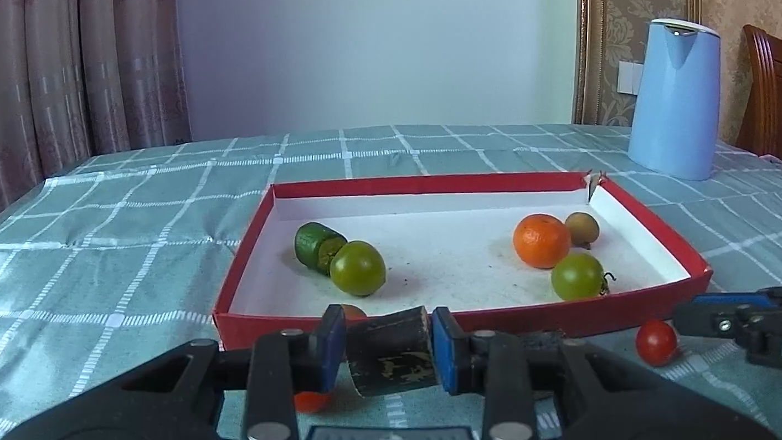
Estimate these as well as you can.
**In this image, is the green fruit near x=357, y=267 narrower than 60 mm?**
Yes

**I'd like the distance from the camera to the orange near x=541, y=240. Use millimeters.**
Roughly 284 mm

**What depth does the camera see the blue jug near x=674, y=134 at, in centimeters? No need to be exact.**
Roughly 50 cm

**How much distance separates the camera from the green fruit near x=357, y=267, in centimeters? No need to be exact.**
Roughly 25 cm

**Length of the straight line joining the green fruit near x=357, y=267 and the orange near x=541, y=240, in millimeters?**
Roughly 133 mm

